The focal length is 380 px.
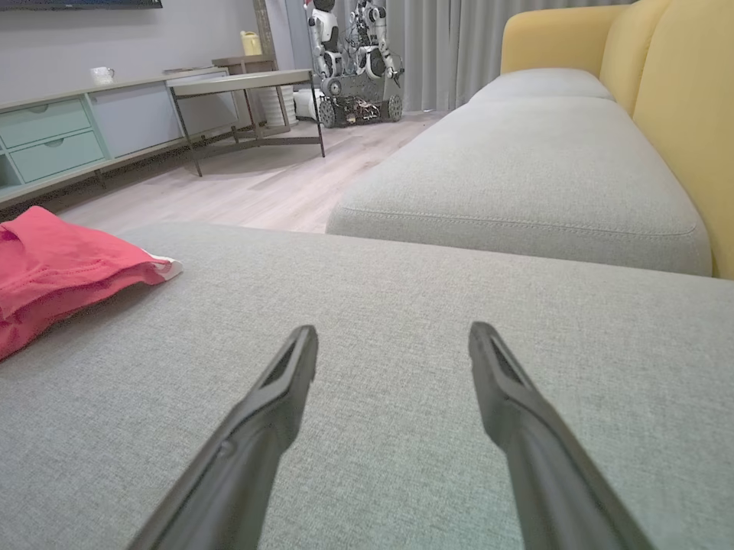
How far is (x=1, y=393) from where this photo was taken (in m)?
0.247

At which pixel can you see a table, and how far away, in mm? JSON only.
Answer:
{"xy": [241, 82], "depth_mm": 2018}

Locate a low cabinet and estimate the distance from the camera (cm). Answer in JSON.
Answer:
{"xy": [42, 138], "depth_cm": 179.6}

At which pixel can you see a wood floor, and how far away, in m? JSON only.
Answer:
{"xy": [265, 192], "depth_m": 1.860}

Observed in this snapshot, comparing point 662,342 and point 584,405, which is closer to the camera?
point 584,405

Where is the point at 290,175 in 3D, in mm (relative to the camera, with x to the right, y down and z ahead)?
(-403, -528, 2086)

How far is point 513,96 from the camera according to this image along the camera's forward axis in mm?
1403

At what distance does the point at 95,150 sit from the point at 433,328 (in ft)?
7.779

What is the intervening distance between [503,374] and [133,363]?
0.258m

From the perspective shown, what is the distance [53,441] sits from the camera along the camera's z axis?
8.12 inches

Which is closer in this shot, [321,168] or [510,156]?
[510,156]

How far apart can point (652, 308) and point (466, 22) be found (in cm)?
366.4

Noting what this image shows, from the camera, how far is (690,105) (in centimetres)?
67.3

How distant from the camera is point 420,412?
0.188 meters

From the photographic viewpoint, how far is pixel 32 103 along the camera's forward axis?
68.23 inches

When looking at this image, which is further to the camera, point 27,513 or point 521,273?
point 521,273

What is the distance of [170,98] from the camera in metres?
2.370

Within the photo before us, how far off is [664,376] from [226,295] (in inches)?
12.11

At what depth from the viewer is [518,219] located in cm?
50.9

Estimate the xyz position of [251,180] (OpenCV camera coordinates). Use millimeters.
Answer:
(-603, -489, 2049)
